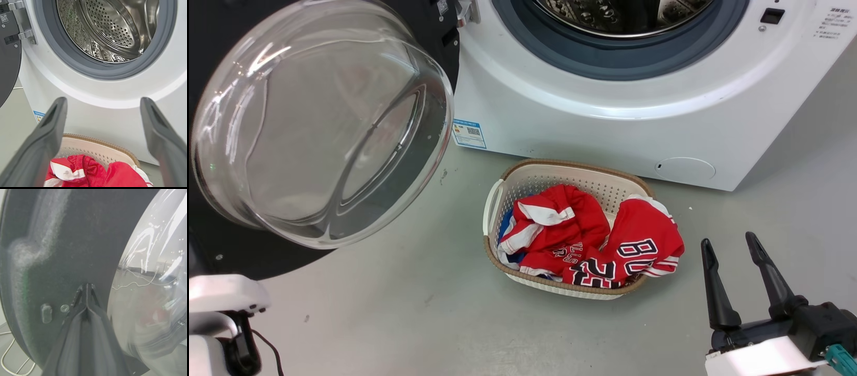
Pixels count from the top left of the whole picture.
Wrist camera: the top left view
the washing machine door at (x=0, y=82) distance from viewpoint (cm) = 50
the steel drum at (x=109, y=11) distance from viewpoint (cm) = 76
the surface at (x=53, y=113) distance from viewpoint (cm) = 10
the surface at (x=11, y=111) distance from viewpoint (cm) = 100
